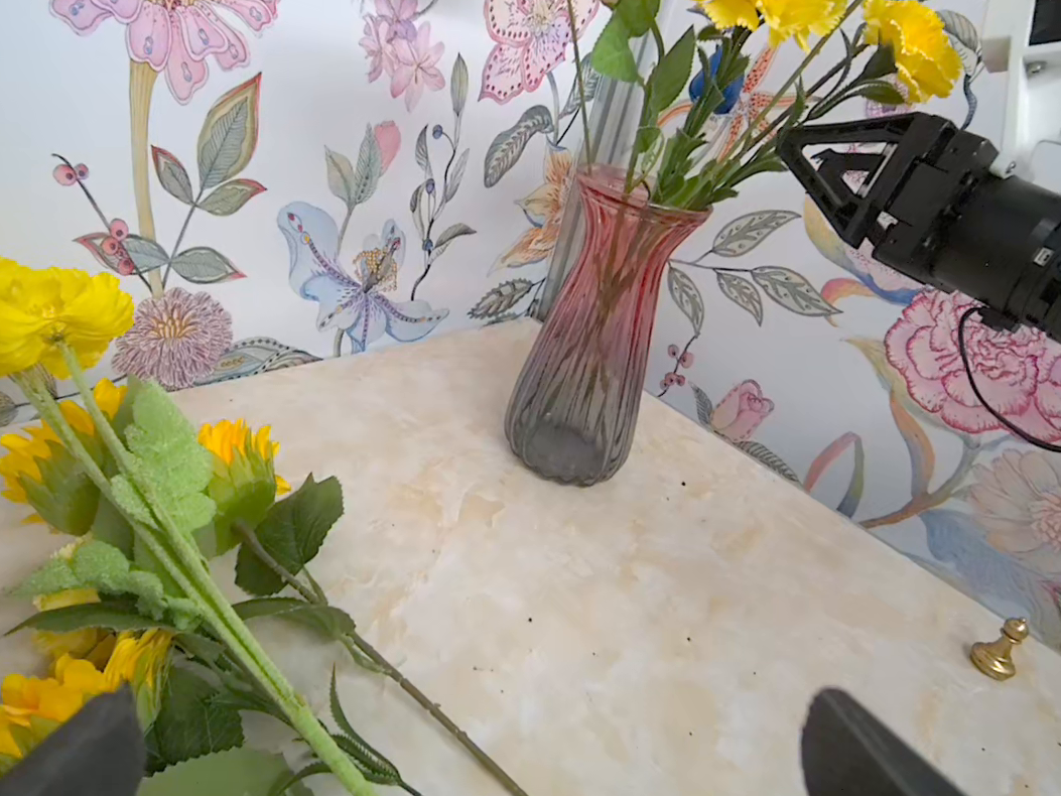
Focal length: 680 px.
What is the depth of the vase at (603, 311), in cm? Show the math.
Physical span ≈ 20.9 cm
Edges: (548, 477), (643, 194)
Span in the image = √((643 − 548)² + (477 − 194)²) = 299 px
Depth = focal length × physical span ÷ span in the image = 680 × 20.9 ÷ 299 = 47.5 cm
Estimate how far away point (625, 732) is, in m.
0.354
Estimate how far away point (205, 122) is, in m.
0.473
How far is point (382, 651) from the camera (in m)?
0.362
